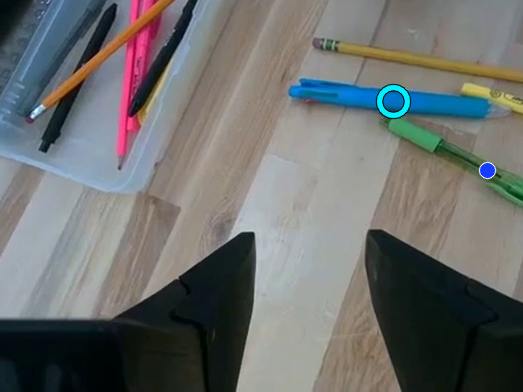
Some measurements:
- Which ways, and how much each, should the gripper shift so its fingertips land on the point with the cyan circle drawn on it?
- right by 6.8 cm, up by 1.9 cm, forward by 16.8 cm
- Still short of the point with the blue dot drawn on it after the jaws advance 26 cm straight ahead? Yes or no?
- no
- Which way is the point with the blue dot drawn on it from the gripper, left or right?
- right
